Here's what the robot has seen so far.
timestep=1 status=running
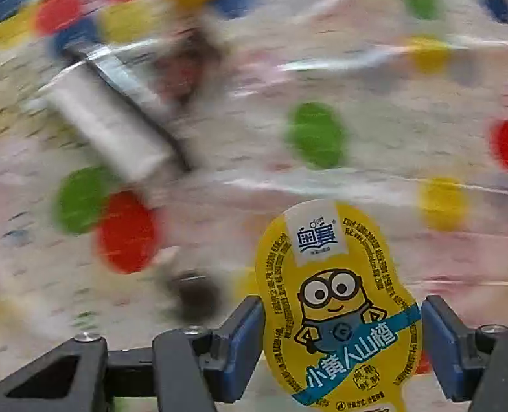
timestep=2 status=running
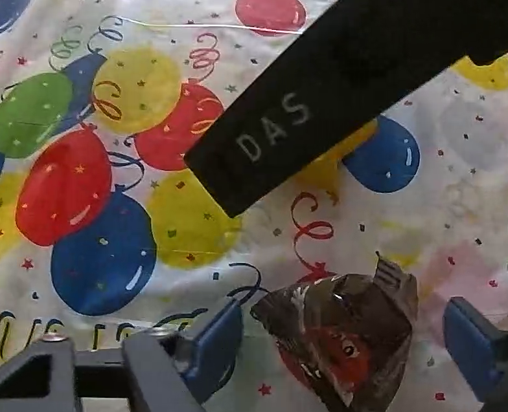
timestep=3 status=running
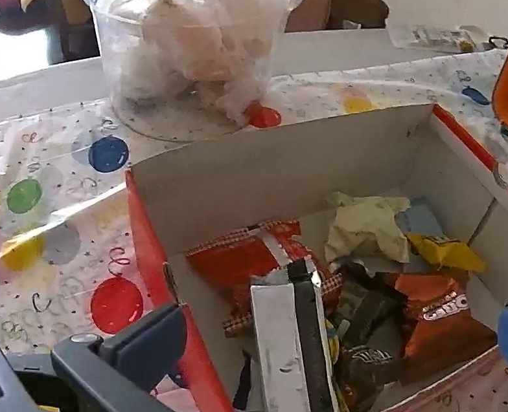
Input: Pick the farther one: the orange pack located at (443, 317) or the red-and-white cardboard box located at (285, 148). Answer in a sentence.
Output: Measured from the camera, the farther of the orange pack located at (443, 317) and the red-and-white cardboard box located at (285, 148) is the red-and-white cardboard box.
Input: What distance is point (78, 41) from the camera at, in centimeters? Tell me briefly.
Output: From the lens, point (78, 41) is about 189.2 centimeters away.
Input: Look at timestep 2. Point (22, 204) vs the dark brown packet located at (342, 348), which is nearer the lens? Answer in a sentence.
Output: Of point (22, 204) and the dark brown packet located at (342, 348), nearest the camera position is the dark brown packet located at (342, 348).
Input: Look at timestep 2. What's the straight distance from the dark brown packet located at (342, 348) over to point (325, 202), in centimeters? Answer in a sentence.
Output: Measured in 3D, the distance from the dark brown packet located at (342, 348) to point (325, 202) is 7.3 centimeters.
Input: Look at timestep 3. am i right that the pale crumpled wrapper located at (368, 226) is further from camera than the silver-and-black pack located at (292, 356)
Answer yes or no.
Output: Yes
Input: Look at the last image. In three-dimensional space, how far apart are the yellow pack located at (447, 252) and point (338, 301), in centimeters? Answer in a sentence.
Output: A straight line from the yellow pack located at (447, 252) to point (338, 301) would be 10.2 centimeters long.
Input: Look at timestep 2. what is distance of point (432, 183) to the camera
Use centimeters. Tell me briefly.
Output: The depth of point (432, 183) is 20.4 centimeters.
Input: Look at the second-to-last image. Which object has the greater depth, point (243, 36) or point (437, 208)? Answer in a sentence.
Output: Between point (243, 36) and point (437, 208), the one lying at greater depth is point (243, 36).
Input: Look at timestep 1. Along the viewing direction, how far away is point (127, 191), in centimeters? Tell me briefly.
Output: Point (127, 191) lies at roughly 29.3 centimeters from the camera.
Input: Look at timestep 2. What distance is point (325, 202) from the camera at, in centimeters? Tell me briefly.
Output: The range from the camera to point (325, 202) is 19.6 centimeters.
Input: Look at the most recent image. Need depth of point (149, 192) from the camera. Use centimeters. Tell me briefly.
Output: Point (149, 192) is at a depth of 34.2 centimeters.
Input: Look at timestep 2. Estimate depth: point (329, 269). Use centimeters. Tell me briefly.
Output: Point (329, 269) sits 18.1 centimeters from the camera.
